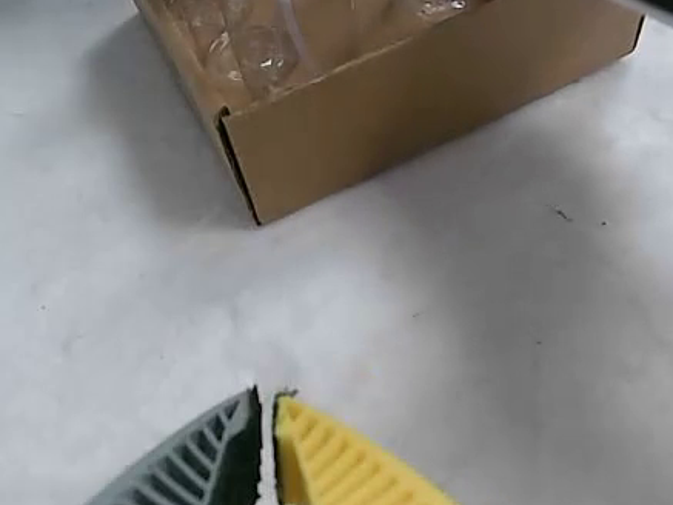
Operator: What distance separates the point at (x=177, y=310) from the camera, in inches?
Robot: Around 8.9 in.
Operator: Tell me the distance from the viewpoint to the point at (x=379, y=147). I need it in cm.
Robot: Around 24.0 cm.
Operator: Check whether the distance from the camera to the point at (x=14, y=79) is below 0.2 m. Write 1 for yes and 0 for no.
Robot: 0
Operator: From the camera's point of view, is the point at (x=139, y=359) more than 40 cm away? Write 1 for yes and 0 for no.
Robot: 0
